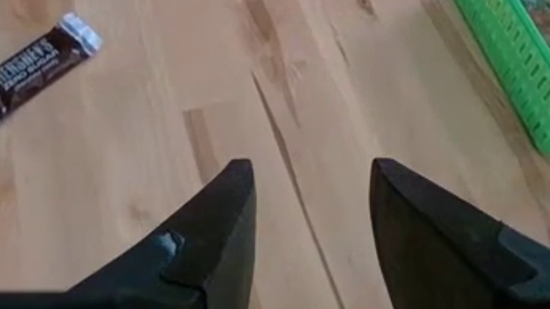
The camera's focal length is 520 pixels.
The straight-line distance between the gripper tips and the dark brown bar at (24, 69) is 22 cm.
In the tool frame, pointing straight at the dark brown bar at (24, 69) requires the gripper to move down.
